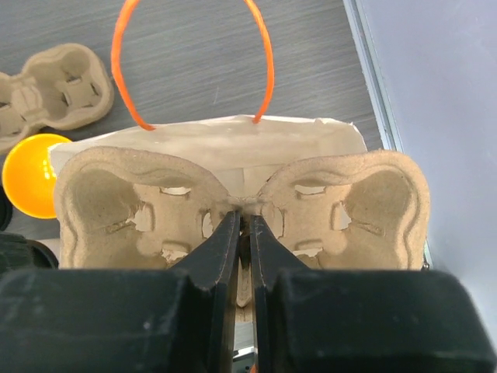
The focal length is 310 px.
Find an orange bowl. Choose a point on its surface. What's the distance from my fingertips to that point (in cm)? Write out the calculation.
Where the fingertips would meet: at (244, 222), depth ≈ 14.9 cm
Orange bowl: at (28, 175), depth ≈ 41.3 cm
Ahead = object depth - fingertip depth = 41.3 - 14.9 = 26.4 cm
Right of the fingertips ≈ -30.1 cm
Down from the fingertips ≈ -3.3 cm
Total distance = √(ahead² + right² + down²) = √(26.4² + (-30.1)² + (-3.3)²) = 40.2 cm
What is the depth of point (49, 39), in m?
0.455
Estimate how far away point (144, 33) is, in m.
0.464
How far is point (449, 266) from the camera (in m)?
0.498
